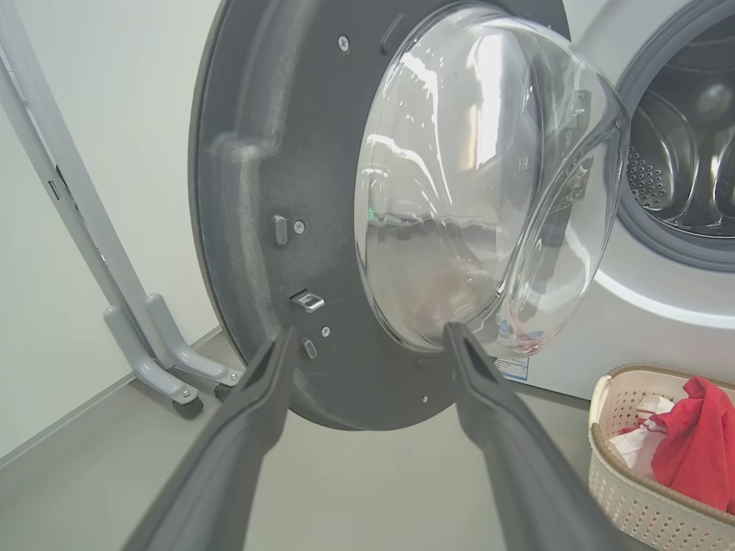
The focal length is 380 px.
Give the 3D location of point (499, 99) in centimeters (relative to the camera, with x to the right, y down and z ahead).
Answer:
(7.9, -10.4, 22.2)

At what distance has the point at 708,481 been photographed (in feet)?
1.290

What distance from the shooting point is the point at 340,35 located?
0.574 ft

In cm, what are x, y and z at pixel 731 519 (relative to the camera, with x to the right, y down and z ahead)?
(33.0, 22.1, 33.1)

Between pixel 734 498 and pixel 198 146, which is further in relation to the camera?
pixel 734 498

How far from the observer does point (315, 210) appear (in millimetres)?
198

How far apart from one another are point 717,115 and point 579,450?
465 millimetres

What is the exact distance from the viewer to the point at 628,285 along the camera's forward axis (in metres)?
0.508

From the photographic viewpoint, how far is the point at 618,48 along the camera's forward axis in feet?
1.293

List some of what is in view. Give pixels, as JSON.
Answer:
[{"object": "grey frame leg", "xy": [142, 344]}]

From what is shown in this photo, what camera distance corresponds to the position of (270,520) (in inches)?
20.77

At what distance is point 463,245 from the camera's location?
241 mm

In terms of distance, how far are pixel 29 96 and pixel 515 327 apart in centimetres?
57.2

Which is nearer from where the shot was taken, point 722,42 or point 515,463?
point 515,463

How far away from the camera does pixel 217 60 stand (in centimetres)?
15.1

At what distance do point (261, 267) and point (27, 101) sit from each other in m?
0.456

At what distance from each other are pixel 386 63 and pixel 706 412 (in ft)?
1.566

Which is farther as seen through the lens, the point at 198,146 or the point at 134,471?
the point at 134,471
